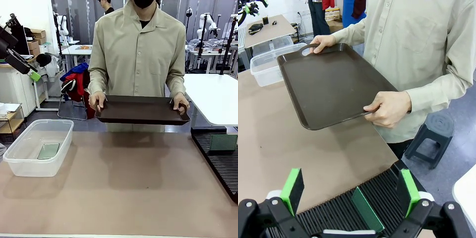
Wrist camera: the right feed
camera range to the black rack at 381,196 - 463 mm
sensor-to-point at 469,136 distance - 1764 mm
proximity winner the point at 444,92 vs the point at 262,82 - the point at 444,92
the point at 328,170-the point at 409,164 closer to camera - the point at 328,170
